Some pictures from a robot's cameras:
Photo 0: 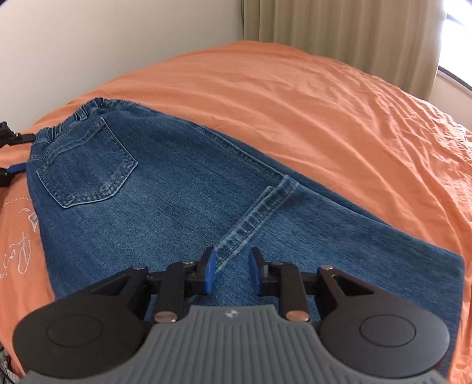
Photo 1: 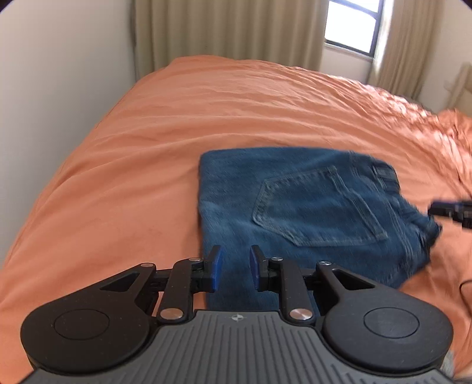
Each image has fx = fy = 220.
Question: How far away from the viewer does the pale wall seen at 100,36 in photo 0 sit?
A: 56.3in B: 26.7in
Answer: B

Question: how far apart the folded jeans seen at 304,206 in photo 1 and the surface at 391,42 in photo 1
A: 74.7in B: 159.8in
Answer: A

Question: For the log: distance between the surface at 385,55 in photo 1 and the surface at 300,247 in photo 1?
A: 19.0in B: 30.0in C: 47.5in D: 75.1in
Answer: D

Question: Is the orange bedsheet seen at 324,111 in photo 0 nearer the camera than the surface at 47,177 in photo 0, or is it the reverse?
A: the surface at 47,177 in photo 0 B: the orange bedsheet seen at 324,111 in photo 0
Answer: A

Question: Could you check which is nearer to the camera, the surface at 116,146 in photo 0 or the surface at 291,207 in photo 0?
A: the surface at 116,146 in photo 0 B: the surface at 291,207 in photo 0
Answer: B

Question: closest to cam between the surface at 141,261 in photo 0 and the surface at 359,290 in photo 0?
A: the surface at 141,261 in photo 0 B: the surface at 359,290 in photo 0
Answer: B

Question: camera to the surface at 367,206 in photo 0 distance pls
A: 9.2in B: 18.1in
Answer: A

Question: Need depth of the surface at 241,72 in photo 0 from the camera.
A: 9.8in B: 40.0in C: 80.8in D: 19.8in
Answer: D

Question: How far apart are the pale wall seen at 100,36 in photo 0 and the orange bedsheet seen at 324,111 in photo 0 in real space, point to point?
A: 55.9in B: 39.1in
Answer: B

